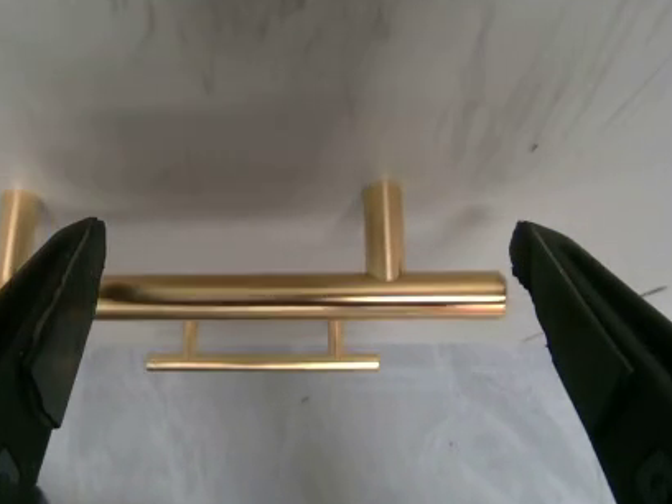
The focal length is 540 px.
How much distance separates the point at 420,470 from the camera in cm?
51.4

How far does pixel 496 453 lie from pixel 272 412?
0.213 meters

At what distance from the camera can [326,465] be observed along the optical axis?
1.670 ft

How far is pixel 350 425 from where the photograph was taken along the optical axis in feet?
1.709

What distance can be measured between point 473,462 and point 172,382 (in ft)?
0.972

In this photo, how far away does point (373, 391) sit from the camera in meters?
0.532

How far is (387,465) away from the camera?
0.513 m

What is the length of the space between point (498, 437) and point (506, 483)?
0.133 ft

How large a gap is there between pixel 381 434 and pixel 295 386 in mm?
92

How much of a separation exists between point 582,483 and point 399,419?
0.173m

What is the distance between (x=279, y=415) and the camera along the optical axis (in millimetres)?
519

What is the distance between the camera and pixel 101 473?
493 millimetres

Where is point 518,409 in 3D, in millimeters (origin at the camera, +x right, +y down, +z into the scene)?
(172, 150, 538)

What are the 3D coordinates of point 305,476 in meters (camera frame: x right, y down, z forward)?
(-0.029, 0.209, 0.504)

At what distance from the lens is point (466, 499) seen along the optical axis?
0.510 m

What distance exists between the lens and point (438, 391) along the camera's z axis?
0.537m

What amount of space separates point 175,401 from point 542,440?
0.351 metres

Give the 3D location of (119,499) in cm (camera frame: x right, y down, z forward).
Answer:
(-20.3, 23.3, 48.7)
